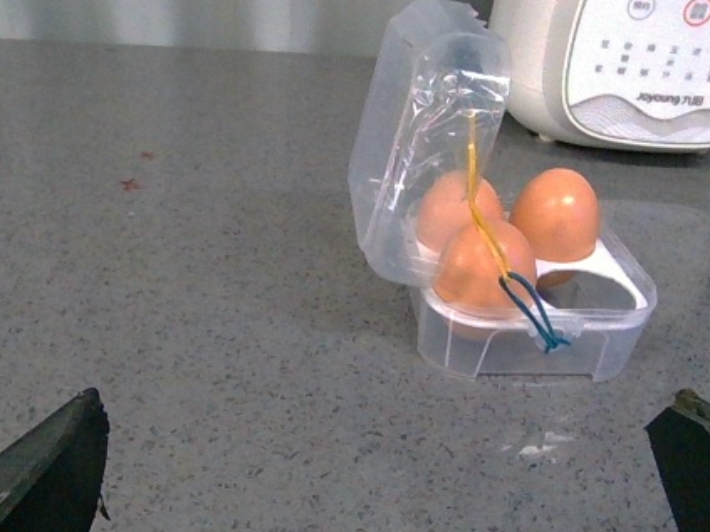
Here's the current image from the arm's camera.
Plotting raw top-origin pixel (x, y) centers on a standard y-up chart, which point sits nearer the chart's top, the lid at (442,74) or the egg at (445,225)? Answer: the egg
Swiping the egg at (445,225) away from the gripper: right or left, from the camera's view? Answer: right
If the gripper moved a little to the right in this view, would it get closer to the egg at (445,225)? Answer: yes
